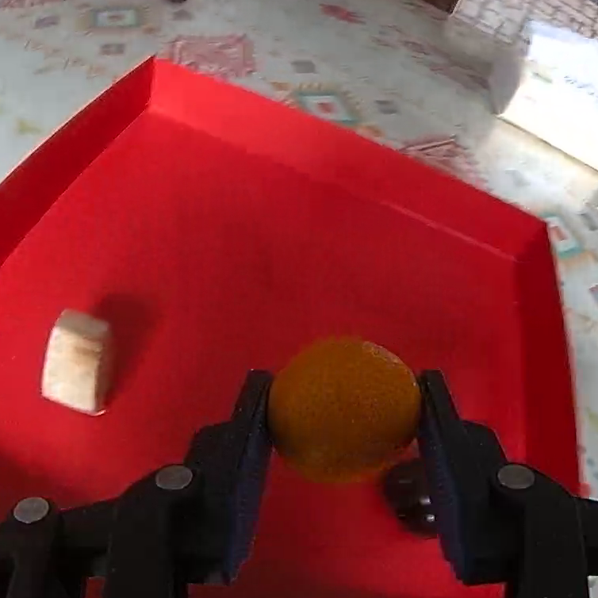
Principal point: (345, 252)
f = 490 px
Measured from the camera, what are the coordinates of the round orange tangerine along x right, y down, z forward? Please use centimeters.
(0.0, 3.3, 9.6)

